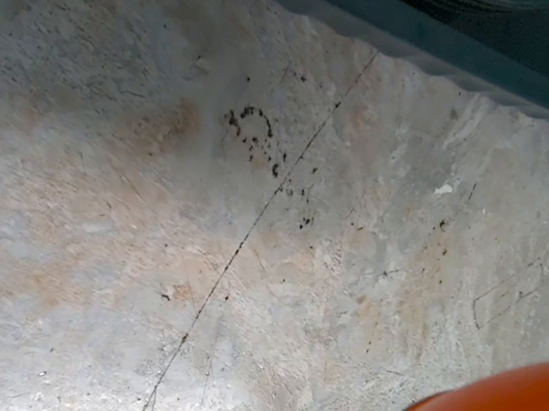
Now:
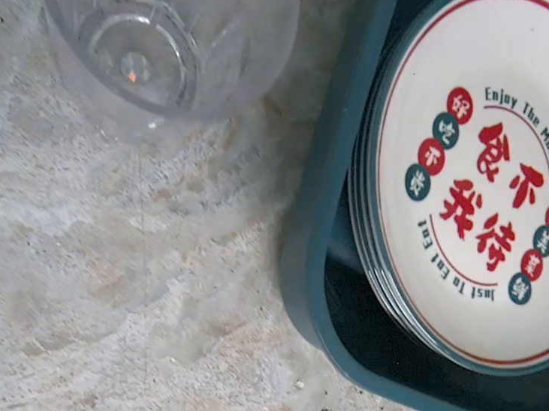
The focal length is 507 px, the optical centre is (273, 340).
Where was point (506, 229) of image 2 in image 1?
out of view
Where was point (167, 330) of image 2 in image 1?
out of view
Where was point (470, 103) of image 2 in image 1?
out of view
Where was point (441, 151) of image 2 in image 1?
out of view
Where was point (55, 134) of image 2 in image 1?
out of view
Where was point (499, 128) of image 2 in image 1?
out of view
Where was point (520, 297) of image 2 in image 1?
out of view
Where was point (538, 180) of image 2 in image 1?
out of view
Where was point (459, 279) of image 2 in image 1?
out of view
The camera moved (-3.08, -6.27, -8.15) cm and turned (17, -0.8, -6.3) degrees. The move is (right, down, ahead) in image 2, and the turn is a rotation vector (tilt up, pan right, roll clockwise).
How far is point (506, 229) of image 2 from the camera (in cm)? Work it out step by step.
Same point in image 1: out of view, so can't triangulate
Estimated depth ≈ 30.0 cm
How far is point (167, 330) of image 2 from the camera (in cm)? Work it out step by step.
Same point in image 1: out of view, so can't triangulate
Estimated depth ≈ 25.7 cm
